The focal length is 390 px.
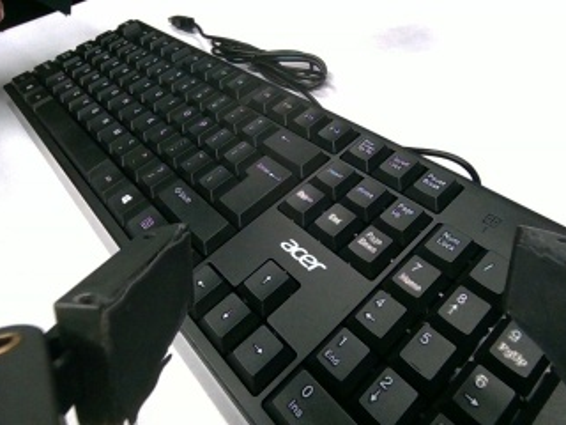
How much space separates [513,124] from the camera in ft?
0.655

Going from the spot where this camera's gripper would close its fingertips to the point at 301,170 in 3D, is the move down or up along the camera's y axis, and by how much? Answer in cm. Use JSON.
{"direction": "up", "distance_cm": 2.8}

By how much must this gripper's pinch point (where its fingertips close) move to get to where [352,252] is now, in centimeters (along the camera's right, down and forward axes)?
(1.1, 0.7, 3.6)

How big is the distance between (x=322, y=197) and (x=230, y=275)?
0.051 meters

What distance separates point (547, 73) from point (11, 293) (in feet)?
1.047

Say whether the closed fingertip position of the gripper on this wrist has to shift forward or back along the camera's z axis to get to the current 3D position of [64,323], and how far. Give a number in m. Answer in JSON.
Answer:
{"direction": "back", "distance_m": 0.049}

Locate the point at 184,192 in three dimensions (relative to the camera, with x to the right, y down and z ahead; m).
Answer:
(-0.048, -0.010, 0.192)

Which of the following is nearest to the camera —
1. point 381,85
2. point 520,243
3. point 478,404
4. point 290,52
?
point 520,243

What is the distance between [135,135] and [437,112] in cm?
18.3

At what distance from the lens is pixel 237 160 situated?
0.196 meters

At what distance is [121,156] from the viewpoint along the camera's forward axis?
0.223 metres

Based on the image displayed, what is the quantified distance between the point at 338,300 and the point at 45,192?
0.667 feet

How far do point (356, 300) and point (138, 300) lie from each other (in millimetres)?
86

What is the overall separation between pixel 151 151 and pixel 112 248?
0.061 metres

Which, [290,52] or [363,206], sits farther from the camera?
[290,52]

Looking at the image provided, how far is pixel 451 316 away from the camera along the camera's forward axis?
0.122 metres

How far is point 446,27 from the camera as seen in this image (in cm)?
27.9

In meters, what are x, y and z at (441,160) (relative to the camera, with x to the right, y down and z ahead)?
(0.082, -0.027, 0.193)

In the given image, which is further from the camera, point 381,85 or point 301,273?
point 381,85

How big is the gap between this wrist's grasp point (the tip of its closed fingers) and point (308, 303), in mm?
39

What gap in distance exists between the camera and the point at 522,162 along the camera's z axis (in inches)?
7.16

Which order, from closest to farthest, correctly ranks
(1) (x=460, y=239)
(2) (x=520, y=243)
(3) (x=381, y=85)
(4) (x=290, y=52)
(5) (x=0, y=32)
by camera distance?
1. (2) (x=520, y=243)
2. (1) (x=460, y=239)
3. (3) (x=381, y=85)
4. (4) (x=290, y=52)
5. (5) (x=0, y=32)

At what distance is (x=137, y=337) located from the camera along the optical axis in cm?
6.9

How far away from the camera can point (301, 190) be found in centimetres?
17.3

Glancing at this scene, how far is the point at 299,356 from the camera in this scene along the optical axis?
12.9 centimetres

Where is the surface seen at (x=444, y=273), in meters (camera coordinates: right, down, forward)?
(0.058, 0.022, 0.134)

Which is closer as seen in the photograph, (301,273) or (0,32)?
(301,273)
